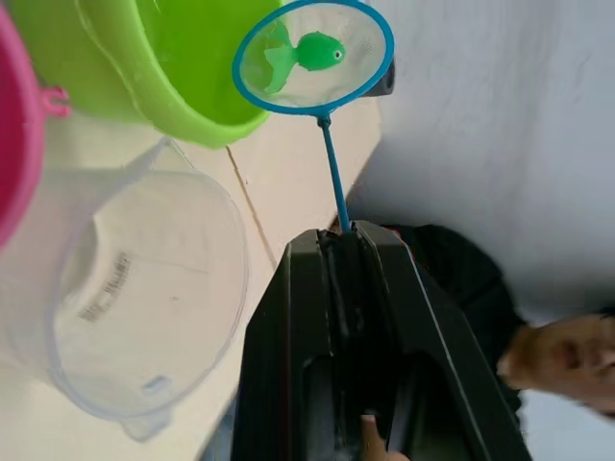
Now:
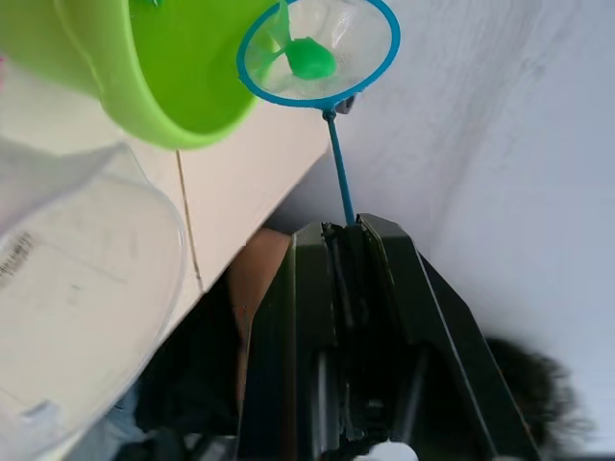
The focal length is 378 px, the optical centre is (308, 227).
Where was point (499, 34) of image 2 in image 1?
out of view
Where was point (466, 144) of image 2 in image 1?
[521, 84]
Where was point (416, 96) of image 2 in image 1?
[452, 52]
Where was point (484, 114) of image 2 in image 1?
[533, 47]
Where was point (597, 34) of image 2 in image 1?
out of view
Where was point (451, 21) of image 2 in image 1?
out of view
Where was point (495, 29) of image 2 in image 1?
out of view
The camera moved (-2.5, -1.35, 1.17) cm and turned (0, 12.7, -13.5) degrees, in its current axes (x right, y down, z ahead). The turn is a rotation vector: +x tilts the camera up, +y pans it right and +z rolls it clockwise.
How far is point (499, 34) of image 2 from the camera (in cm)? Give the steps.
In image 1: out of view, so can't triangulate
Estimated depth ≈ 49.0 cm
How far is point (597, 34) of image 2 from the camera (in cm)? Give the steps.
In image 1: out of view, so can't triangulate
Estimated depth ≈ 45.2 cm
